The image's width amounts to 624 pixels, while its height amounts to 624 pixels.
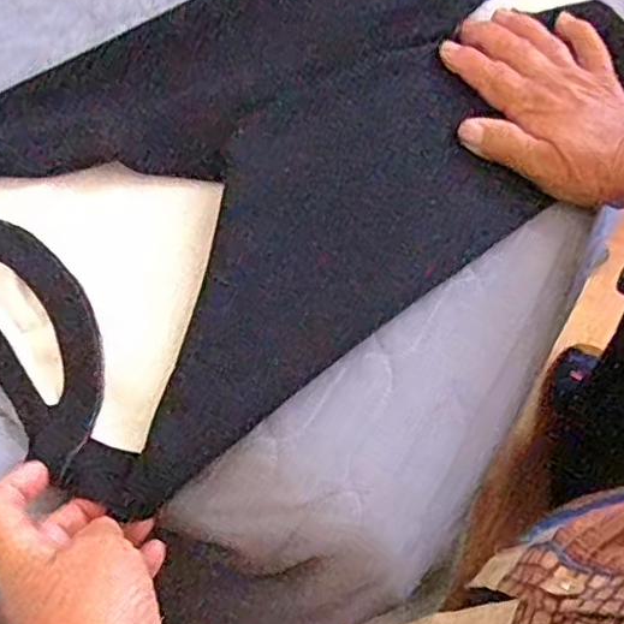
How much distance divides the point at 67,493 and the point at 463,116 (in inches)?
12.73

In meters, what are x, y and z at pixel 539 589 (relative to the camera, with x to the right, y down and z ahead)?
(0.087, 0.106, 0.276)

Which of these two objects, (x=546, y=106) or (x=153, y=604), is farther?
(x=546, y=106)

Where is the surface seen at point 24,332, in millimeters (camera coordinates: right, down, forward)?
(-159, 12, 404)

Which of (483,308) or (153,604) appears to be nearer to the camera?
(153,604)

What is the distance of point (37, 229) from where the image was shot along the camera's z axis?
0.422 meters

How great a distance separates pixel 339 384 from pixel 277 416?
3.8 cm

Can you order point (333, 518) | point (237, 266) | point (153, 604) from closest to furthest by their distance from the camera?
1. point (153, 604)
2. point (333, 518)
3. point (237, 266)

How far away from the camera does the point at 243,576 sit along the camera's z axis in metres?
0.394

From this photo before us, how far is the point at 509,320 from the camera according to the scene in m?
0.428

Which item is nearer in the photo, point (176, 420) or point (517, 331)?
point (176, 420)

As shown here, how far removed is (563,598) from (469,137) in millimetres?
290

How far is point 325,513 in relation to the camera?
376mm

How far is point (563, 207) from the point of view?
1.487 ft

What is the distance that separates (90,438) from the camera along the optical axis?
38.4 cm

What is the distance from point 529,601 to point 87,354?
25.5 cm

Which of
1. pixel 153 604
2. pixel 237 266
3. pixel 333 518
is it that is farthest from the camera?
pixel 237 266

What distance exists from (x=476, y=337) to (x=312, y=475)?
0.123 m

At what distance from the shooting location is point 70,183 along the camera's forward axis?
1.421 ft

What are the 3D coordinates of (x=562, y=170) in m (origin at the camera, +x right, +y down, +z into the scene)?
(0.145, -0.081, 0.438)

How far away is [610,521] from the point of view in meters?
0.284

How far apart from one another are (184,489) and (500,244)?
229 millimetres

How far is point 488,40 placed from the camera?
48.6 centimetres
